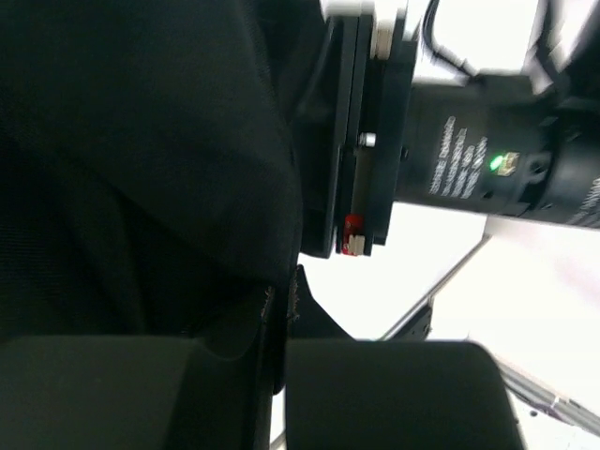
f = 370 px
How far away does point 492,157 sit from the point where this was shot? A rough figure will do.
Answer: About 0.14 m.
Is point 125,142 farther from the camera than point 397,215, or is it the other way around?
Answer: Point 397,215.
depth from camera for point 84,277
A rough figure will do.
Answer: About 0.12 m.
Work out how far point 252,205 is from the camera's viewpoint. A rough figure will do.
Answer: About 0.12 m.
